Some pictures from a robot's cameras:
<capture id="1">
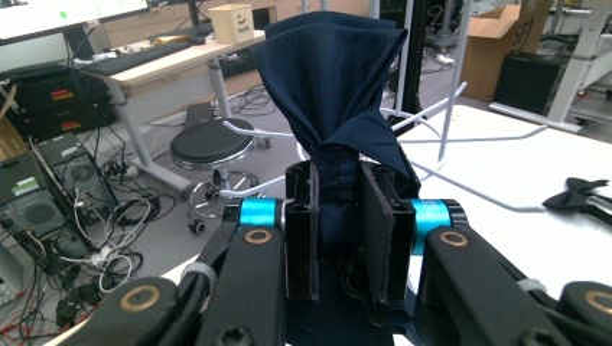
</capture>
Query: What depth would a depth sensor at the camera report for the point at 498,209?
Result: 43 centimeters.
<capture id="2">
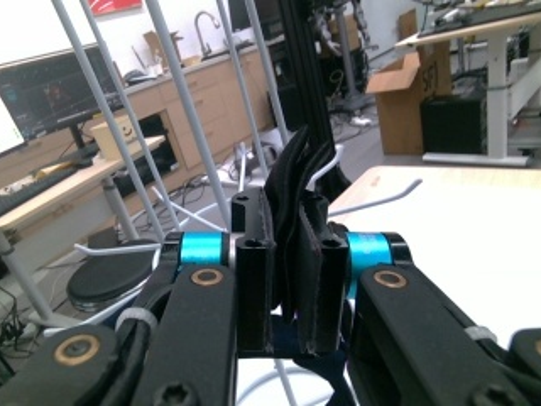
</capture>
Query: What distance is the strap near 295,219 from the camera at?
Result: 10 centimeters.
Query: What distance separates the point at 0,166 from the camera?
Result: 190 centimeters.
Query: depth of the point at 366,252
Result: 9 centimeters.
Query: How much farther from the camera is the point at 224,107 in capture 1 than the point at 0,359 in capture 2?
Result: 67 centimeters.
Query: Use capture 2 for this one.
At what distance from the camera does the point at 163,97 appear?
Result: 270 centimeters.
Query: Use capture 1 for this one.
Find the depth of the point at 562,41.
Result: 297 centimeters.
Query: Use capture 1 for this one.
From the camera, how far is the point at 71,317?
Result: 107 centimeters.
